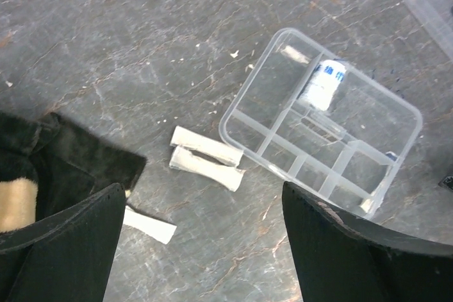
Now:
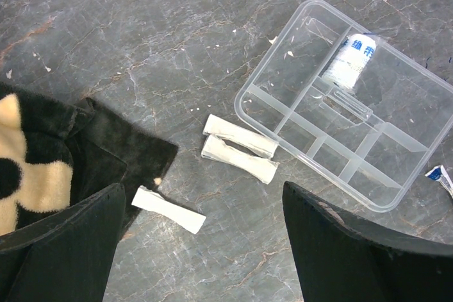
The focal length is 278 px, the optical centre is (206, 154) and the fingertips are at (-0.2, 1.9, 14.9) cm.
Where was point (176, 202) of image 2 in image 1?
[146, 213]
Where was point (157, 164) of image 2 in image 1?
[126, 176]
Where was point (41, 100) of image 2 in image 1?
[2, 117]
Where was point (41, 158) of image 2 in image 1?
[4, 176]
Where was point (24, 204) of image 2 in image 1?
out of view
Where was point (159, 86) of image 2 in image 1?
[125, 100]
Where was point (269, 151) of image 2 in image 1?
[235, 159]
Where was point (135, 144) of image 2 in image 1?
[103, 158]
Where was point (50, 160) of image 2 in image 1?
[13, 178]
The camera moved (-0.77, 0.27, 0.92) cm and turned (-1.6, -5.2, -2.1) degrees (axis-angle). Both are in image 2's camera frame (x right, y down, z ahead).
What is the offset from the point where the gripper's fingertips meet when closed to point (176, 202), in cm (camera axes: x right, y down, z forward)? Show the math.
In image 1: (146, 213)
Lens distortion: small
Corrected for the turn = (146, 213) rotated by (1.6, 5.2, 2.1) degrees = (170, 202)
Shift in x = 170 - 176 = -6 px, too small to triangulate
Depth ≈ 31.9 cm
Right of the camera = (x - centre x) · depth / focal length = (176 - 206) · 31.9 / 278 = -3.4 cm
Down from the camera = (y - centre y) · depth / focal length = (202 - 154) · 31.9 / 278 = 5.5 cm
From the fingertips = (right, down, depth) - fingertips = (-3.4, 5.5, 31.9) - (-0.2, 1.9, 14.9) = (-3.2, 3.6, 17.0) cm
Between the fingers? no
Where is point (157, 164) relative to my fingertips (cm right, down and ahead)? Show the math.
In image 1: (126, 176)
Lens distortion: small
Corrected for the turn = (126, 176) rotated by (1.6, 5.2, 2.1) degrees = (152, 165)
Shift in x = 152 - 157 = -5 px, too small to triangulate
Depth ≈ 31.1 cm
Right of the camera = (x - centre x) · depth / focal length = (157 - 206) · 31.1 / 278 = -5.5 cm
Down from the camera = (y - centre y) · depth / focal length = (164 - 154) · 31.1 / 278 = 1.1 cm
From the fingertips = (right, down, depth) - fingertips = (-5.5, 1.1, 31.1) - (-0.2, 1.9, 14.9) = (-5.3, -0.8, 16.2) cm
Between the fingers? no
